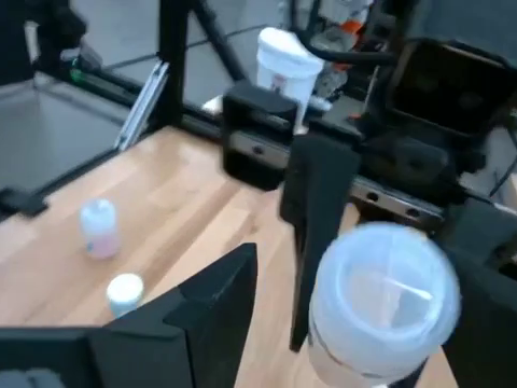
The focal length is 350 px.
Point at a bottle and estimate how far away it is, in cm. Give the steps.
Position in the image: (98, 211)
Endpoints: (96, 199), (102, 257)
Size in the image = √((102 - 96)² + (257 - 199)²) = 58 px
Actual size ≈ 6.2 cm
Depth = focal length × actual size / size in the image = 350 × 6.2 / 58 = 37.4 cm
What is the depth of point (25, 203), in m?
0.392
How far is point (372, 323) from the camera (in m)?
0.073
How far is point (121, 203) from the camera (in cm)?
44.0
